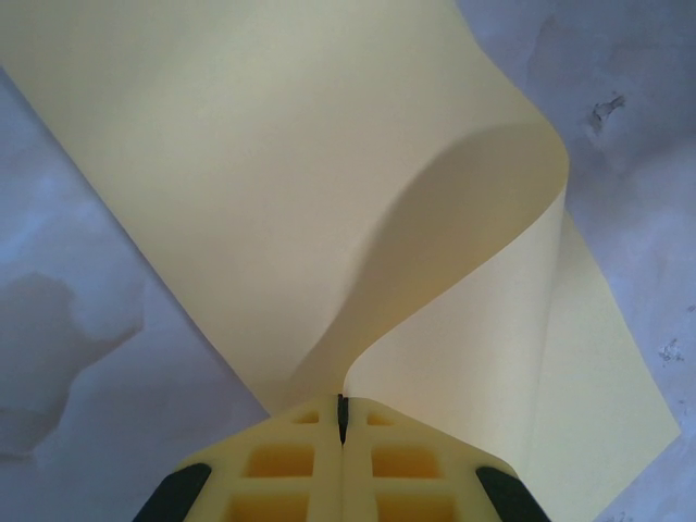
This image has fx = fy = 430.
depth of the spot at pixel column 230, row 183
Measure in cm. A rough figure will do. Say it as you would aloud.
=> ten centimetres
Can you tell how far the spot at pixel column 257, row 435 is from the camera, in cm? A rough figure will do. Say it as you would aloud.
=> seven centimetres
distance camera the spot at pixel column 518, row 414
Measure in cm. A rough figure will do. Say it as you would aloud.
=> eleven centimetres
